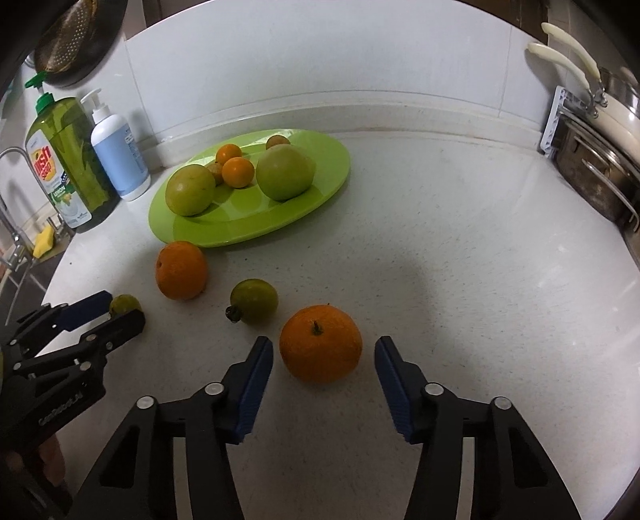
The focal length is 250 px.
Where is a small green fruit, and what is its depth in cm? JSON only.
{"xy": [254, 301], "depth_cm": 13.4}
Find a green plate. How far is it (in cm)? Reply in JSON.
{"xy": [320, 188], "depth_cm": 19.9}
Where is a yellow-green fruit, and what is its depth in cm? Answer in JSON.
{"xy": [125, 304], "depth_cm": 13.7}
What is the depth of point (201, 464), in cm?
4.2
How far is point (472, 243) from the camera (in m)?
0.177
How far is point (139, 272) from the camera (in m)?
0.185
